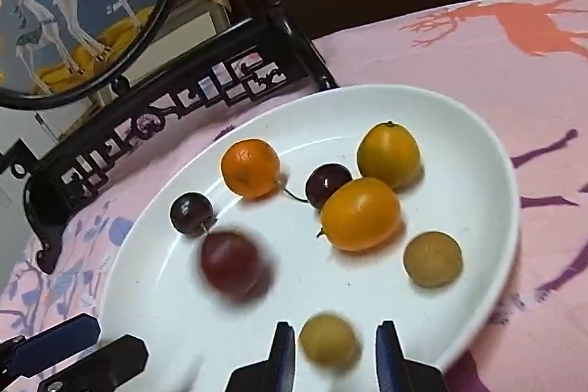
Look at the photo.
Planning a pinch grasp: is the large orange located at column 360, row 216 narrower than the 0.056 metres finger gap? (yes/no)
yes
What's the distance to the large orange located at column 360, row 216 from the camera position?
191 millimetres from the camera.
